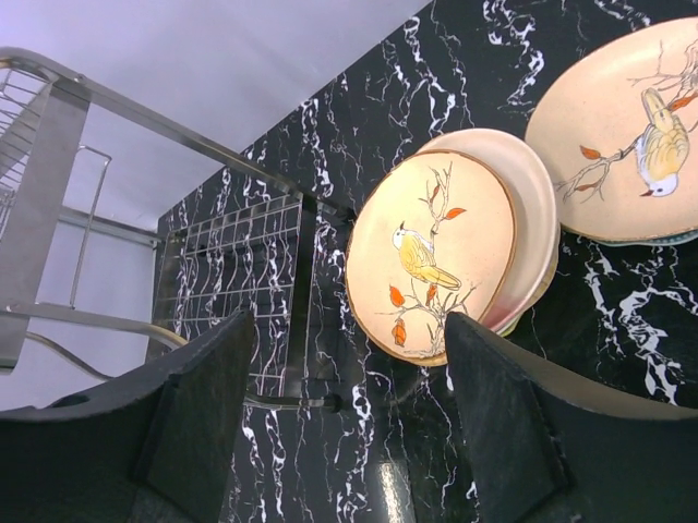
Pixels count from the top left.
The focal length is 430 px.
From this vantage point, how far off is point (51, 235)? Answer: 329 mm
Which sits further from the lens, point (461, 477) or point (38, 506)? Answer: point (461, 477)
From this vantage point, how far off is point (653, 56)? Answer: 378 mm
Camera-to-point (593, 374) range? Answer: 372 mm
Looking at this photo, would you say point (263, 101) is nearer to the camera than point (32, 248)? Yes or no? Answer: no
If I drew a straight line from point (263, 101) to point (653, 56), how long would it be? Answer: 571 mm
What distance is there between point (593, 374) and point (38, 506)? Answer: 411 mm
